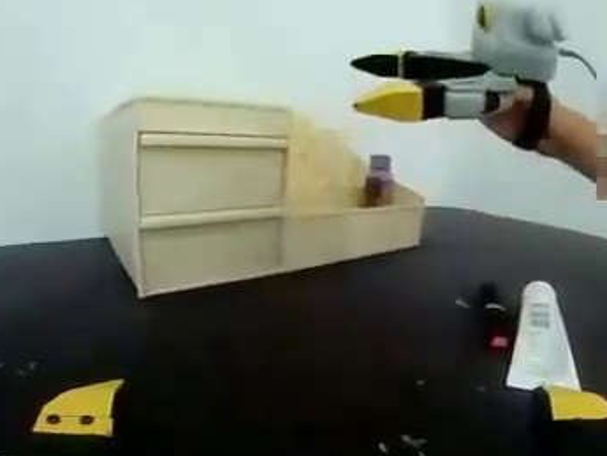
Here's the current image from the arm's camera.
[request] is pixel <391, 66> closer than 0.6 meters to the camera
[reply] Yep.
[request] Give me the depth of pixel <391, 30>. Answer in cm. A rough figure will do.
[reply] 63 centimeters.
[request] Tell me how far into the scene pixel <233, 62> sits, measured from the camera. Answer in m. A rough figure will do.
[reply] 0.48 meters.
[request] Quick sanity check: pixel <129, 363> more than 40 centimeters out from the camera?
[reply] Nope.
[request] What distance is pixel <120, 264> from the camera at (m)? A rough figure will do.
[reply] 0.33 meters.
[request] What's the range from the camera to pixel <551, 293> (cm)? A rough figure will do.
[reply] 23 centimeters.
